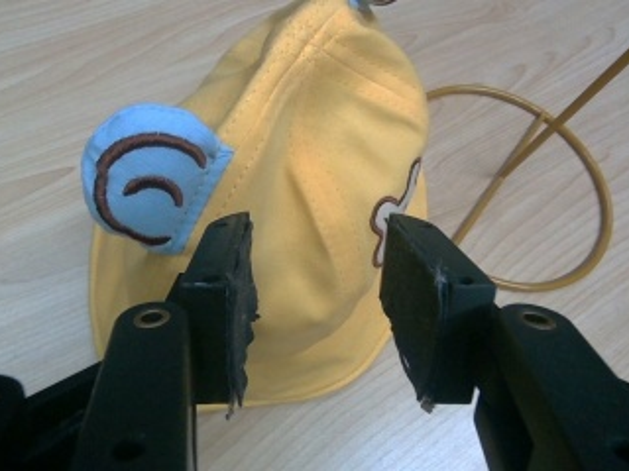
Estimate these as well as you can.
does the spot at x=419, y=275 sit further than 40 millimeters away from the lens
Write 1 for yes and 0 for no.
1
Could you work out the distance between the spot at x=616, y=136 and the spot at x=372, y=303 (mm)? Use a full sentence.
The distance from the spot at x=616, y=136 to the spot at x=372, y=303 is 258 millimeters.
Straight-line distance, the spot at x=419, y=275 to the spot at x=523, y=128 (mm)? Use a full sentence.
The spot at x=419, y=275 and the spot at x=523, y=128 are 290 millimeters apart.
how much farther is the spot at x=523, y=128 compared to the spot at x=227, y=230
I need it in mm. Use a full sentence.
The depth offset of the spot at x=523, y=128 relative to the spot at x=227, y=230 is 233 millimeters.
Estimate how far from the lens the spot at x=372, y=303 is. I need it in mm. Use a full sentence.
The spot at x=372, y=303 sits 224 millimeters from the camera.
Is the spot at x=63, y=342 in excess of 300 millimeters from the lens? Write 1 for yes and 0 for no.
0
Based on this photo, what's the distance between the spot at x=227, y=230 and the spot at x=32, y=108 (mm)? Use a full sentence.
Measured point to point, the spot at x=227, y=230 and the spot at x=32, y=108 are 234 millimeters apart.
